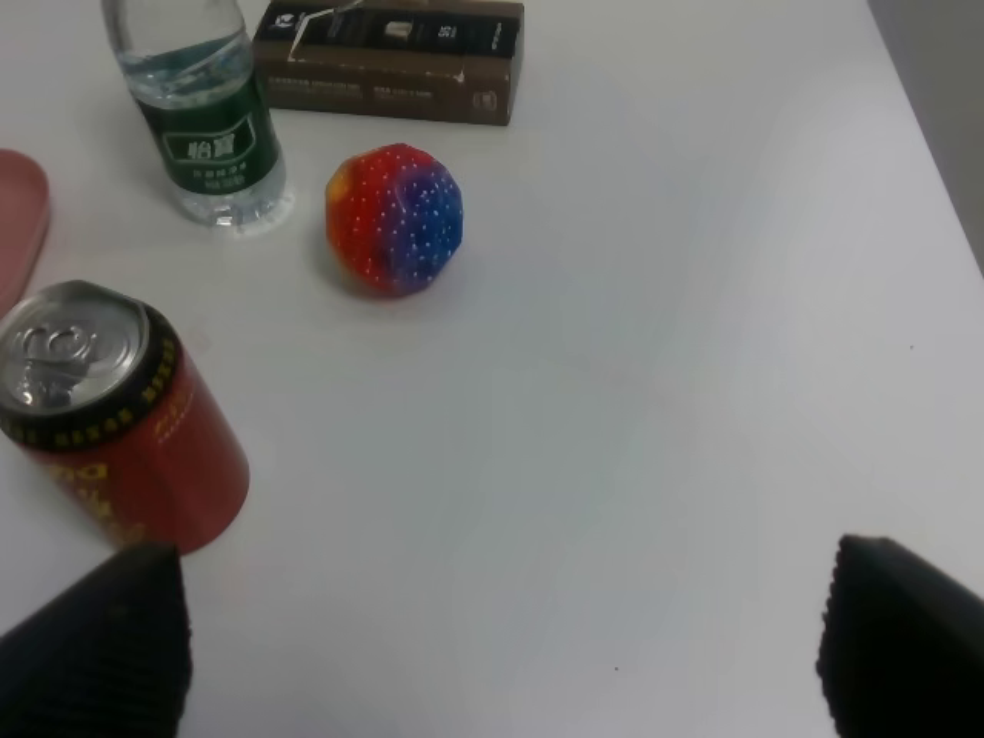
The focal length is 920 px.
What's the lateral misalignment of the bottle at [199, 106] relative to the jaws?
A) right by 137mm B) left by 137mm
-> B
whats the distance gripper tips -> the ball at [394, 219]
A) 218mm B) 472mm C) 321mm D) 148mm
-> C
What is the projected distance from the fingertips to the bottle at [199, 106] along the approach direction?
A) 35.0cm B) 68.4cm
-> A
